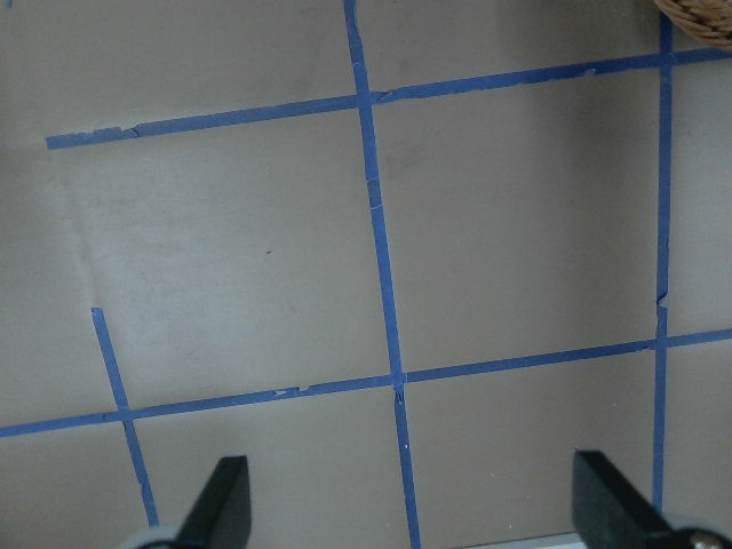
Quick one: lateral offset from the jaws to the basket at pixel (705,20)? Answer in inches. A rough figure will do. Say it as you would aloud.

Right: eight inches

